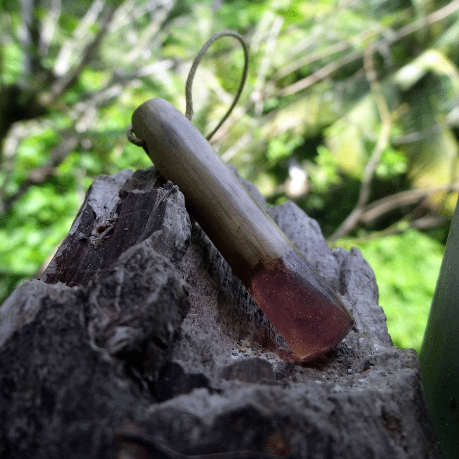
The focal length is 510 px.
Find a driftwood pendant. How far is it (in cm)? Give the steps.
Position in the image: (244, 232)
Edges: (142, 104), (332, 347)
Apparent span = sqrt((332 - 142)**2 + (347 - 104)**2) = 308 px
Physical span ~ 6.6 cm
Distance from the camera = focal length * physical span / apparent span = 510 * 6.6 / 308 = 10.9 cm
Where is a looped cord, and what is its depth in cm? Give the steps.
Position in the image: (192, 77)
Edges: (144, 147), (245, 40)
Apparent span = sqrt((245 - 144)**2 + (147 - 40)**2) = 147 px
Physical span ~ 3.8 cm
Distance from the camera = focal length * physical span / apparent span = 510 * 3.8 / 147 = 13.2 cm
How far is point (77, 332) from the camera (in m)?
0.085
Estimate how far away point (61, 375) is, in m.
0.083
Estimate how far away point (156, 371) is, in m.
0.087
